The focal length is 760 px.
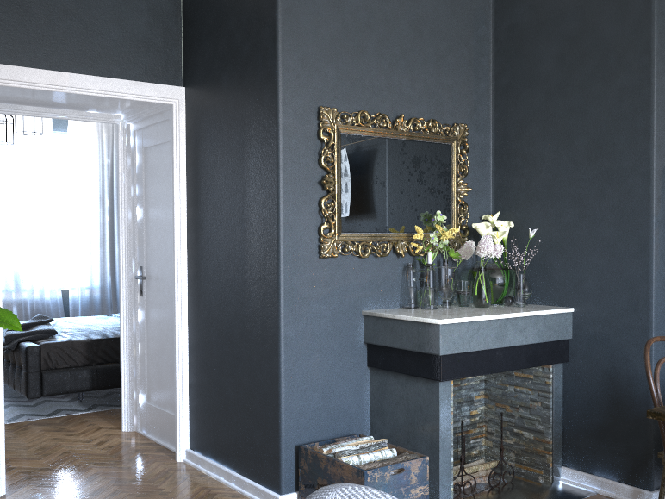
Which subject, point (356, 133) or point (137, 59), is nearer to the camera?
point (356, 133)

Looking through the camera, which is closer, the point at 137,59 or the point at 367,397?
the point at 367,397

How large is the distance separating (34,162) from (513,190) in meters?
5.98

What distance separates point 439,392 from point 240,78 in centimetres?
193

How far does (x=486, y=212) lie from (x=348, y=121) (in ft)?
3.73

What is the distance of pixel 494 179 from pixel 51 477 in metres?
3.12

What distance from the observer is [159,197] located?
511cm

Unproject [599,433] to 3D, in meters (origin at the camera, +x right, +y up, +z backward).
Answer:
(1.43, -0.98, -4.00)

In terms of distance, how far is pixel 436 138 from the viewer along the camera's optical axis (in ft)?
14.2

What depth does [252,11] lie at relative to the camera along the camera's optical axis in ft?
13.1

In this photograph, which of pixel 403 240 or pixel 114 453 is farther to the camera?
pixel 114 453

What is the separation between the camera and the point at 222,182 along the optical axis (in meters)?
4.29

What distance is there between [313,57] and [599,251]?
1803 mm

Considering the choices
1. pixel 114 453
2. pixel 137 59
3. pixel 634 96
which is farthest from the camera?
pixel 114 453

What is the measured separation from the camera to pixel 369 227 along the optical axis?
408cm

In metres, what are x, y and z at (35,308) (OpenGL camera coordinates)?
(-3.27, -0.66, -8.59)

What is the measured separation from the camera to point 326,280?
12.9 ft

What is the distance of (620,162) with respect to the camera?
12.7 feet

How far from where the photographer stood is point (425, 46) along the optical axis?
4.32 m

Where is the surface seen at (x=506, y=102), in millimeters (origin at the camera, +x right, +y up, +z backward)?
(1037, 880, -4534)

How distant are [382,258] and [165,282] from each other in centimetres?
164

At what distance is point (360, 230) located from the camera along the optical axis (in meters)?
4.04

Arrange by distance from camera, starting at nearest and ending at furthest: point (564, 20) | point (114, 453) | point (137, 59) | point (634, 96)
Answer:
point (634, 96), point (564, 20), point (137, 59), point (114, 453)
